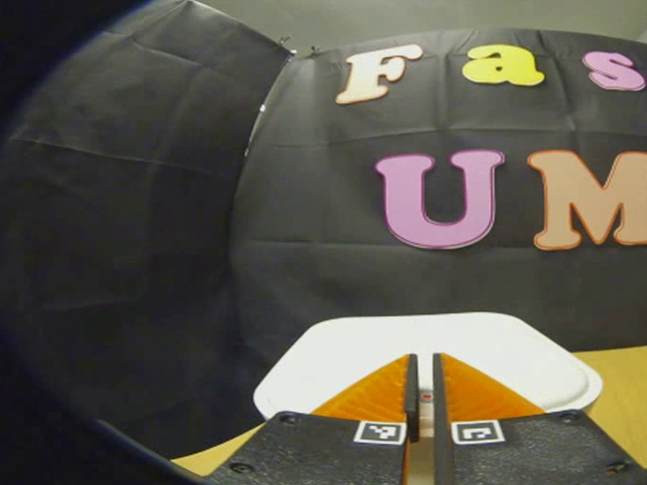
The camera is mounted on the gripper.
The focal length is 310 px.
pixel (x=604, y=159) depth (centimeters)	41.1
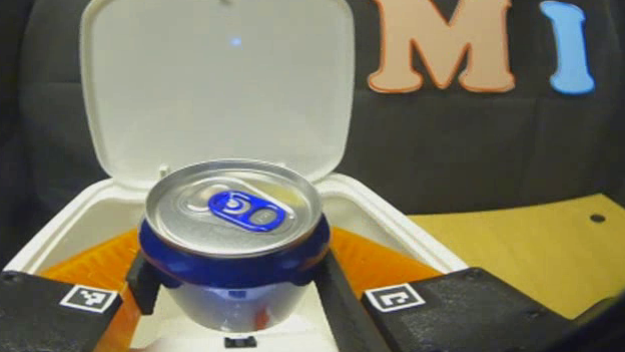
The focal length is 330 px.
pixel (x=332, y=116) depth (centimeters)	23.7
